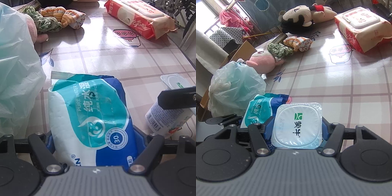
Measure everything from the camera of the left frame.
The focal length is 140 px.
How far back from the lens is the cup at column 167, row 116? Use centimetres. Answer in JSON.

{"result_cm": 14.0}

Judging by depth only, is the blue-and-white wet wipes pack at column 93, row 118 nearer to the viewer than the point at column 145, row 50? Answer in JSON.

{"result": true}

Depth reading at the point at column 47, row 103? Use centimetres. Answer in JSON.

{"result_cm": 18.5}

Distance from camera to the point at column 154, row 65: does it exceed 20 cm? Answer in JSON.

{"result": true}

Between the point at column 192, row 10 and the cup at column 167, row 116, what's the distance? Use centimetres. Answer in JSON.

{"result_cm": 118.5}

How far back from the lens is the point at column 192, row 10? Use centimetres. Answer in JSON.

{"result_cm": 78.8}

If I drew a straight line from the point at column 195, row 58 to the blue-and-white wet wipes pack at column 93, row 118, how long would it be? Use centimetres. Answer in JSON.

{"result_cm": 103.4}

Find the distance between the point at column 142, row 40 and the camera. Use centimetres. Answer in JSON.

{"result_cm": 29.8}

